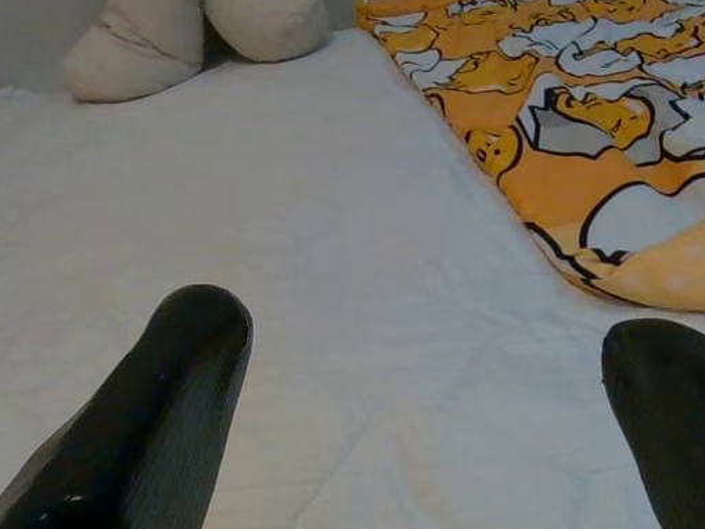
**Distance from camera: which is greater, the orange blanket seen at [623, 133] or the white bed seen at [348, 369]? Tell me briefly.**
The orange blanket, it's more distant.

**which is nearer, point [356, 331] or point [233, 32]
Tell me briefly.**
Point [356, 331] is closer.

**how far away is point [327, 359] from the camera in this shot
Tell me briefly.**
About 0.382 meters.

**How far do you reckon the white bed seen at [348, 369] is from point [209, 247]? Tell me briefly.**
Best guess: 0.225 meters.

